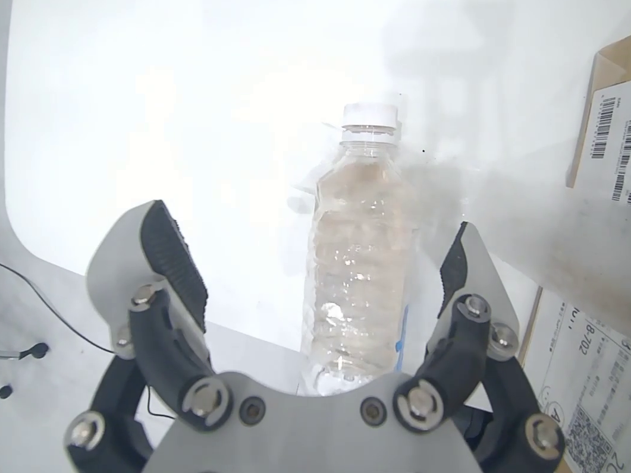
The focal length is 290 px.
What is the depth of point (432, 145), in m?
0.184
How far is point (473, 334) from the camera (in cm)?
7.5
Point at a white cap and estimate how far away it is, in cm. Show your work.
Pixel: (377, 115)
Opposite edges: (343, 114), (397, 116)
Span in pixels = sqrt((397 - 343)^2 + (116 - 114)^2) = 54 px
Actual span: about 2.9 cm
Distance from the camera = focal length * actual span / span in pixels = 290 * 2.9 / 54 = 15.6 cm
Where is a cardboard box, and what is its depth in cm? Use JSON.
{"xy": [586, 391], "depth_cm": 13.2}
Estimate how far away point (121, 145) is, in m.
0.224
